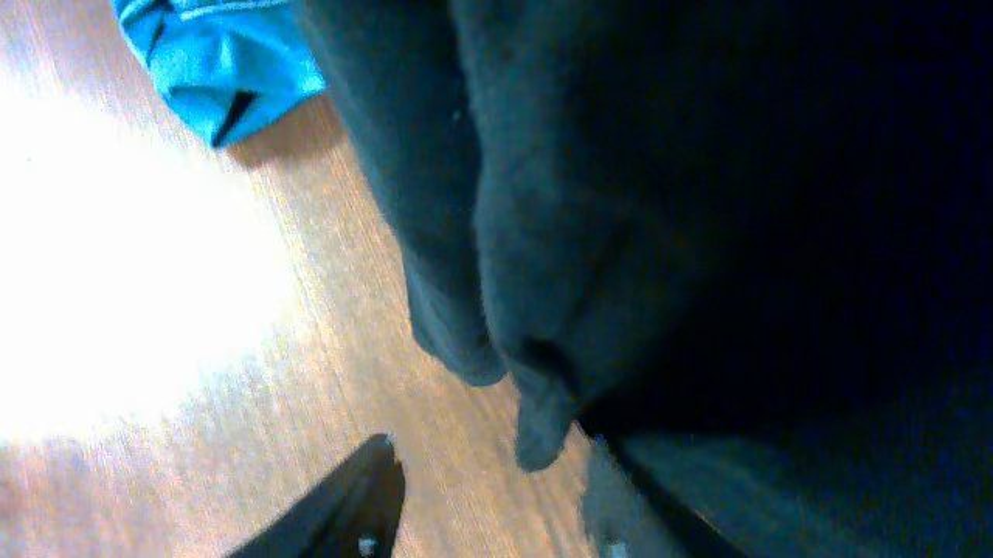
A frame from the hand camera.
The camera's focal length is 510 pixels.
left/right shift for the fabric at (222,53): 16.4 centimetres to the left
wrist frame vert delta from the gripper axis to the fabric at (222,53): 6.9 centimetres up
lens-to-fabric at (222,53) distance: 30.0 centimetres
